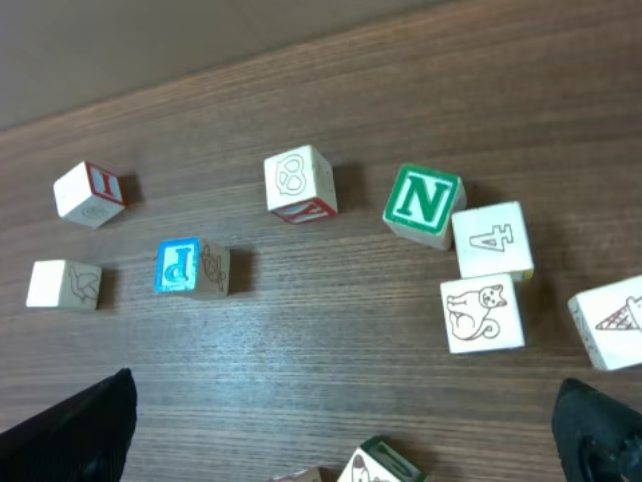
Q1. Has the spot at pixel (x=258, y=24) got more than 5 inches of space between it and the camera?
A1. Yes

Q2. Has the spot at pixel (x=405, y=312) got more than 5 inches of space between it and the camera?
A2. Yes

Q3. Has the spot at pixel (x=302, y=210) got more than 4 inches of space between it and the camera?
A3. Yes

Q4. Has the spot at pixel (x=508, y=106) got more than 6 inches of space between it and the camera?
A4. Yes

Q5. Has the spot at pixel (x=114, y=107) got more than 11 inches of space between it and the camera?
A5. Yes

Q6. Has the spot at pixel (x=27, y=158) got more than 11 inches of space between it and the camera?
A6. Yes

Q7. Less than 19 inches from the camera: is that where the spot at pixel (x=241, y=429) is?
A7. Yes

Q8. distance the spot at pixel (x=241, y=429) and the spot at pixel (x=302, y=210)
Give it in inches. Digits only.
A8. 4.9

